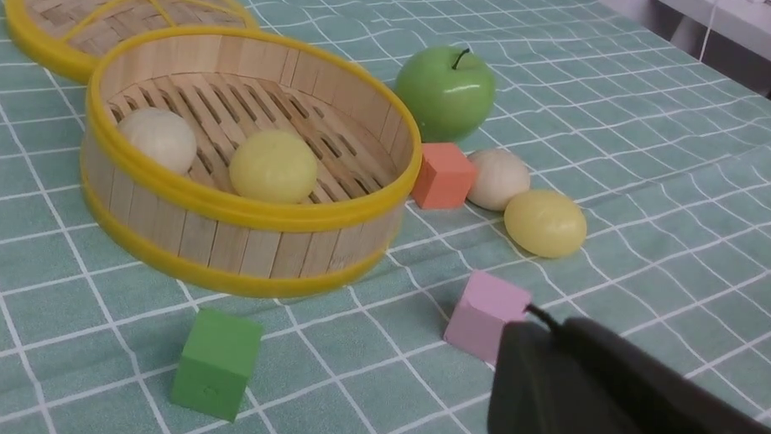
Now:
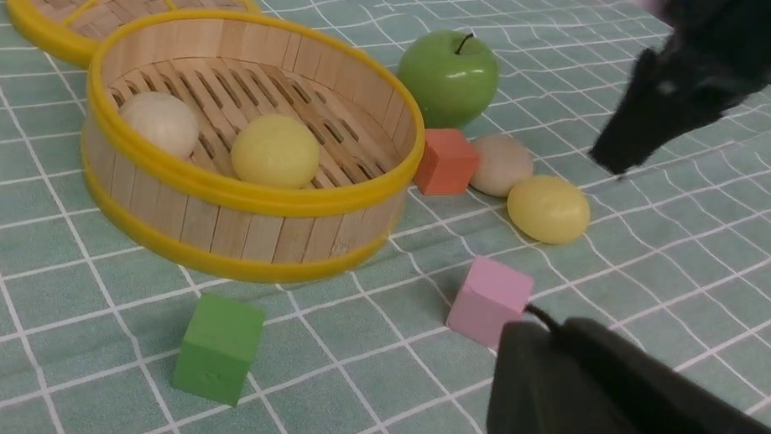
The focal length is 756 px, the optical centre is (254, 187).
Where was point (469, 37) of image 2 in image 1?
[466, 52]
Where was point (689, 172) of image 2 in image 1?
[685, 185]
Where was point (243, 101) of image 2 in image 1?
[242, 116]
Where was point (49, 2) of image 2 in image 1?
[48, 18]
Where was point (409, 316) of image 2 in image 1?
[407, 330]
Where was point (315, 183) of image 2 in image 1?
[312, 198]
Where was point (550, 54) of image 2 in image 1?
[547, 69]
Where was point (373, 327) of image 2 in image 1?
[371, 342]
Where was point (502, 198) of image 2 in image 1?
[500, 212]
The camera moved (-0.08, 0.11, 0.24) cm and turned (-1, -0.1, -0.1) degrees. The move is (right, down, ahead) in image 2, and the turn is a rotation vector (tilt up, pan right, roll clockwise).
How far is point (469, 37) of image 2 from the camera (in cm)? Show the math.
Same point in image 1: (466, 52)
Lens distortion: small
Corrected for the turn = (466, 52) rotated by (1, 0.1, 0.1) degrees = (468, 39)
Parallax in y = 39 - 37 = 2 px, too small to triangulate
Depth ≈ 58.9 cm
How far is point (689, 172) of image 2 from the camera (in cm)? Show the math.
Same point in image 1: (685, 185)
Lens distortion: small
Corrected for the turn = (685, 185) rotated by (1, 0.1, 0.1) degrees = (687, 173)
Parallax in x = 687 - 689 = -2 px, too small to triangulate
Depth ≈ 65.2 cm
